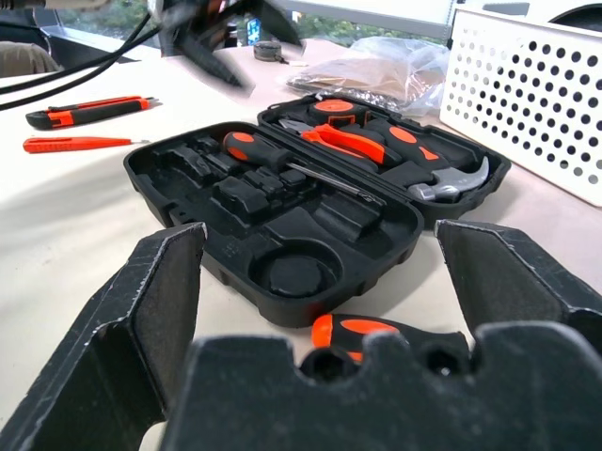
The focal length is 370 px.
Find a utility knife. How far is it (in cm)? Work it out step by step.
Position in the image: (82, 113)
Opposite edges: (28, 122), (159, 103)
Size in the image = √((159 − 28)² + (122 − 103)²) = 132 px
Real size ≈ 17.0 cm
Distance = focal length × real size / size in the image = 370 × 17.0 / 132 = 47.7 cm
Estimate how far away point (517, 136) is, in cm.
40.0
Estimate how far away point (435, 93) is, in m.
0.521
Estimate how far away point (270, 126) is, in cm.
38.3
